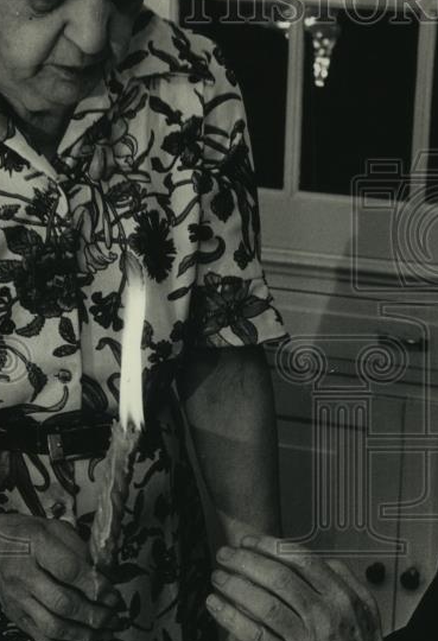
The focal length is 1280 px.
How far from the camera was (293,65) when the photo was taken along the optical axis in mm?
1455

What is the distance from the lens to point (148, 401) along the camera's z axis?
149cm

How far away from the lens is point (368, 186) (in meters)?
1.44

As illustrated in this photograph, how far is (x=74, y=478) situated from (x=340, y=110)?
515mm

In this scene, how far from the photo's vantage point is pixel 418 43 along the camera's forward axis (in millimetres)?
1414

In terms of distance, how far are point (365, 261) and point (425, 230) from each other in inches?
3.0

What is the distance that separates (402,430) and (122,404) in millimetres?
324

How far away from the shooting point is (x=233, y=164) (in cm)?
148

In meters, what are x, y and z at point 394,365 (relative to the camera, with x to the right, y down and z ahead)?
(0.20, 0.05, 1.44)

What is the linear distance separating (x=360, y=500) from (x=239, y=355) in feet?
0.72

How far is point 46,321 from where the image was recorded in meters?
1.44

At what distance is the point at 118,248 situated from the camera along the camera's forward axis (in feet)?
4.78

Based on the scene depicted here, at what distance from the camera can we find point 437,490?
1.45 meters

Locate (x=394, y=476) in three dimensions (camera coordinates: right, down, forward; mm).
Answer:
(202, 180, 1458)

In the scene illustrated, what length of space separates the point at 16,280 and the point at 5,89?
209 millimetres

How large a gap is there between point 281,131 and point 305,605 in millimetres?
544

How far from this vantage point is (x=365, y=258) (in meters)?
1.45

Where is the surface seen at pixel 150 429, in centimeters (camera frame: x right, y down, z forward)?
(-8, 13, 150)
